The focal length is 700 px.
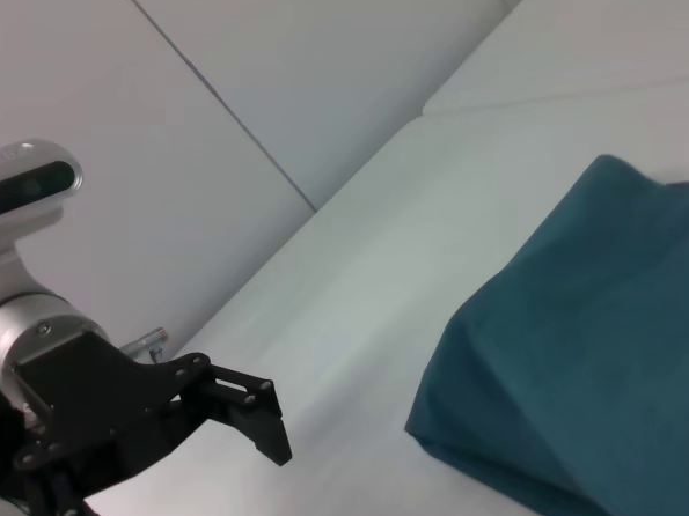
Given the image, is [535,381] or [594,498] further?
[535,381]

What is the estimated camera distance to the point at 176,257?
83.6 centimetres

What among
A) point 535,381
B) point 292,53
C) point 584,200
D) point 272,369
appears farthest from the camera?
point 292,53

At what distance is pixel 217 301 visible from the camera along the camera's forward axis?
0.867m

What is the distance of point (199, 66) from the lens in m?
0.803

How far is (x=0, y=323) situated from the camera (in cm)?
38.9

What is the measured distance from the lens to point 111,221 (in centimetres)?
79.7

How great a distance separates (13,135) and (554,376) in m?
0.608

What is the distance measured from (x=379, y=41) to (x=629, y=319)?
604 mm

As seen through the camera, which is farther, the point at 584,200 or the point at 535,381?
the point at 584,200

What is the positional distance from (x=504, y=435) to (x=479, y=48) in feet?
2.166

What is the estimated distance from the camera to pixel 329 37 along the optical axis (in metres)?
0.859

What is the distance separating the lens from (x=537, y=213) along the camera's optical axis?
519 millimetres

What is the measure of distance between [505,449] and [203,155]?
1.857 ft

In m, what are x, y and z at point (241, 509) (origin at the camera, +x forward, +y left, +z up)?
(0.491, 0.071, -0.174)

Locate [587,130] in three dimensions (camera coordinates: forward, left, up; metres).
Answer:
(0.562, -0.195, 0.103)

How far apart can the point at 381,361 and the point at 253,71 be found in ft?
1.491

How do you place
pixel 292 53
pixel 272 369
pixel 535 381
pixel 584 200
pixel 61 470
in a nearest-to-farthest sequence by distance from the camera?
pixel 61 470 < pixel 535 381 < pixel 584 200 < pixel 272 369 < pixel 292 53

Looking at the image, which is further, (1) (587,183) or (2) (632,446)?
(1) (587,183)

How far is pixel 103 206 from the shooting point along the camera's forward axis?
31.12 inches

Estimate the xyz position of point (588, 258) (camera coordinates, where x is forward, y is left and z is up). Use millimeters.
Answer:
(437, -153, 0)

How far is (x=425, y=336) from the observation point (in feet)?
1.632

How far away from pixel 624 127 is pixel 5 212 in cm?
42.4
